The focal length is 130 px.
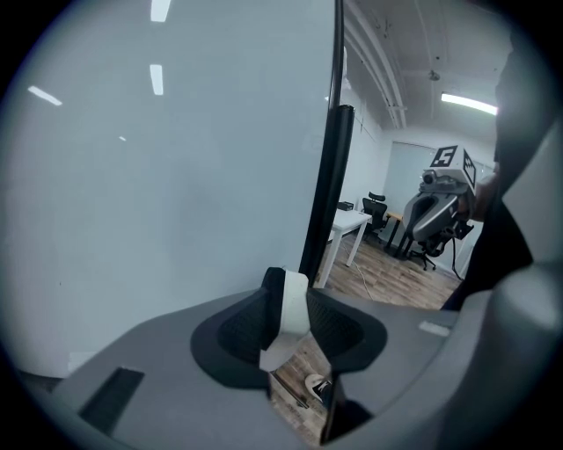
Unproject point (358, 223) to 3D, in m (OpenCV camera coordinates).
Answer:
(0.734, -0.006, 1.198)

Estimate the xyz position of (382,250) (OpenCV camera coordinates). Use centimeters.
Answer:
(196.6, 53.1, 226.3)

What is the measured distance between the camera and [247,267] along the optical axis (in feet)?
0.397

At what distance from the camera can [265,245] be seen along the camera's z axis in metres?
0.126

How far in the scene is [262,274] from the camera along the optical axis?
139mm

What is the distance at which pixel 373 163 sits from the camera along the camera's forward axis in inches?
91.41

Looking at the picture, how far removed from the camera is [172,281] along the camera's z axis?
77mm

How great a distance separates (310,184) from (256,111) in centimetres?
8.6

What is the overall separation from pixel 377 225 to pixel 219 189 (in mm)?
3141

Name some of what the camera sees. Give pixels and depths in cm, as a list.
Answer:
- white eraser (294, 306): 9.6 cm

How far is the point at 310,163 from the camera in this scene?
4.92 inches

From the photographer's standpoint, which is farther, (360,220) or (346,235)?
(346,235)

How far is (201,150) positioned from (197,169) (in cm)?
1.1

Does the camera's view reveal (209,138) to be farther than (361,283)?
No

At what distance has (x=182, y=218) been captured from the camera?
0.232 feet

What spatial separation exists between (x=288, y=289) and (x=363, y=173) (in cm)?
275.3

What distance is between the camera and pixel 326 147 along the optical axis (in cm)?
13.1

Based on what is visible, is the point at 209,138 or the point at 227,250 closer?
the point at 209,138
